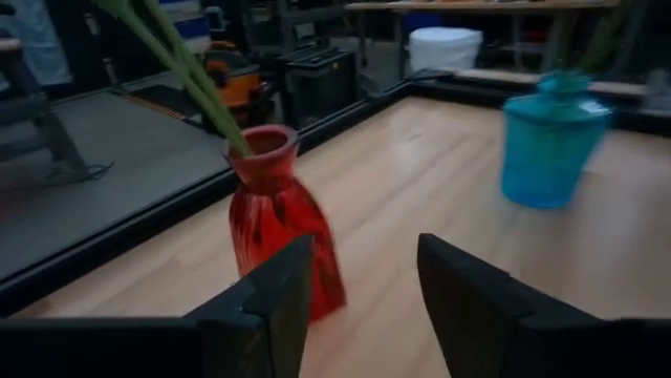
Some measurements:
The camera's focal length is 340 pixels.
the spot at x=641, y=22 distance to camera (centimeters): 132.9
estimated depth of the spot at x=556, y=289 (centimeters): 20.6
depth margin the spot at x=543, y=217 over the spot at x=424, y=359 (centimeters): 8.6
